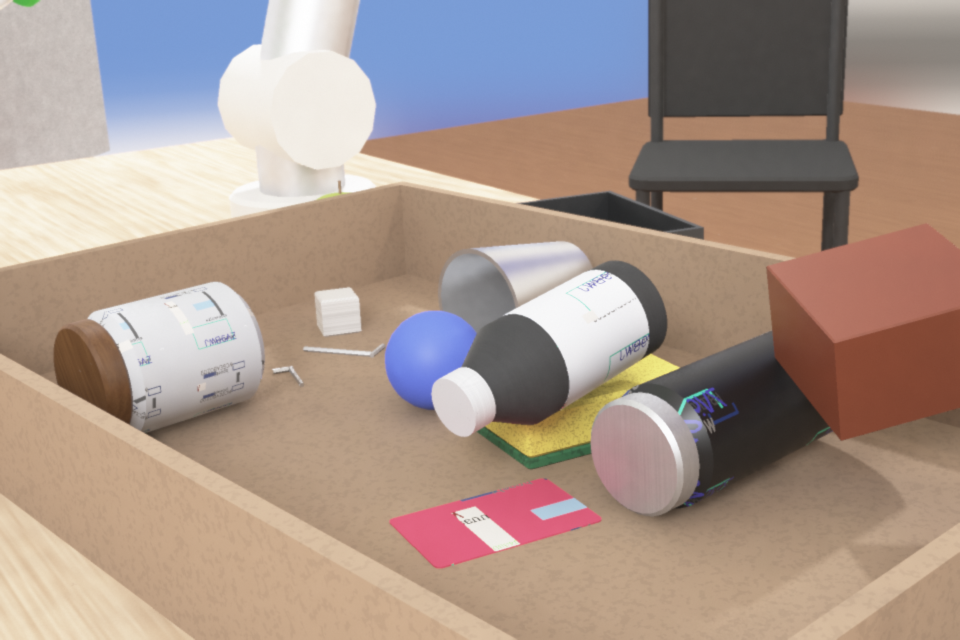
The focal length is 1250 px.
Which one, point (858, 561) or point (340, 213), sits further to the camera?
point (340, 213)

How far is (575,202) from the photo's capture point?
105.4cm

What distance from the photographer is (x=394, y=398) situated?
738mm

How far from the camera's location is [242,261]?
88.9 centimetres

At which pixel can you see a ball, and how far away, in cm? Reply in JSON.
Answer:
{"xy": [426, 354], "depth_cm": 68.7}

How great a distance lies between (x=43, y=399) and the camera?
1.855 ft

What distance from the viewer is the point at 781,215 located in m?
4.03

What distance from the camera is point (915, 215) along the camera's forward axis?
3952 mm

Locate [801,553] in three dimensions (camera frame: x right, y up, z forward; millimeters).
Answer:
(139, -101, 543)

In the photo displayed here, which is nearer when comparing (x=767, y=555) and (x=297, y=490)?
(x=767, y=555)

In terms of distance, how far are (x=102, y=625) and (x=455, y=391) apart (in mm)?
183

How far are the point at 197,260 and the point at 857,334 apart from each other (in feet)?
1.62

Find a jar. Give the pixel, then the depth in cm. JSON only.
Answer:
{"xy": [164, 356], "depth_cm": 67.3}

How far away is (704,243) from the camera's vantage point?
0.77 m

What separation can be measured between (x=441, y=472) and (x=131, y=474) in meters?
0.18

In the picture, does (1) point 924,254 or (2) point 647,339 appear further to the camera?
(2) point 647,339

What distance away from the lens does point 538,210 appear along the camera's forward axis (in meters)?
0.87

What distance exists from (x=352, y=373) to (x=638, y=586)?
308mm

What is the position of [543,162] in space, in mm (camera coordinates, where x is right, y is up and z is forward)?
(256, 634, 5041)
